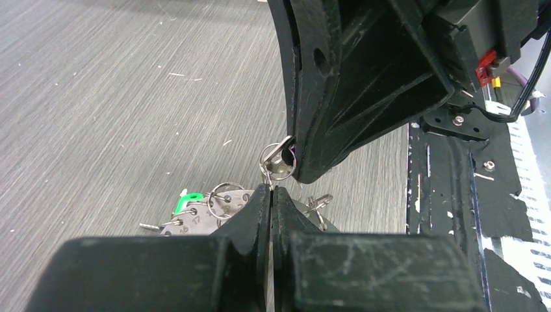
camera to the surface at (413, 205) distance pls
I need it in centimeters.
The camera is 25.0 centimeters from the surface at (413, 205).

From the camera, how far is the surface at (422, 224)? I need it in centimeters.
24.2 centimeters from the camera.

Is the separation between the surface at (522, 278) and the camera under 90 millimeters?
no

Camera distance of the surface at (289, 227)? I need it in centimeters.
8.7 centimeters or so.

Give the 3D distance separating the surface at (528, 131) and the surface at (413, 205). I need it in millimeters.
Approximately 180 millimeters.

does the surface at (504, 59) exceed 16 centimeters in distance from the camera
no

